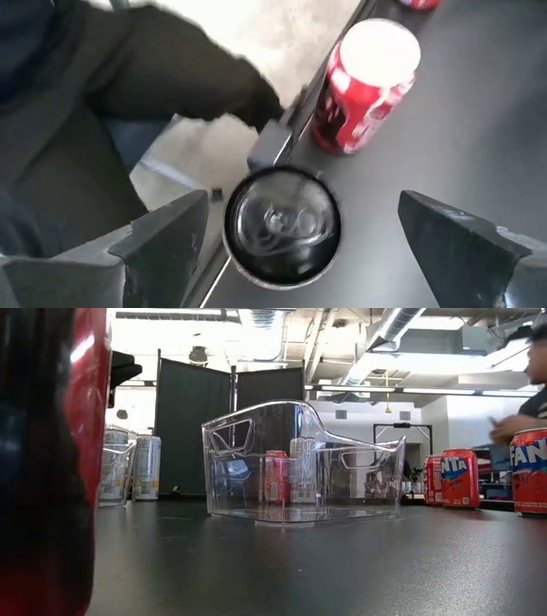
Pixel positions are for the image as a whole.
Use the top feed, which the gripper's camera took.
Could you work out how far sideways the hand has to go to line up with the dark-topped can seen at column 282, row 224, in cm? 0.8 to the left
distance camera the red can seen at column 363, row 86
I need it in cm. Digits only. 19.2
If we only count the gripper's forward direction, how far is the dark-topped can seen at column 282, row 224 from the fingertips, in cm? Digits only. 0.8
How far must I translate sideways so my jaws align with the red can seen at column 363, row 86, in cm? 4.9 to the right
Up or down relative to the camera picture to get the arm pointing at the dark-topped can seen at column 282, row 224? down
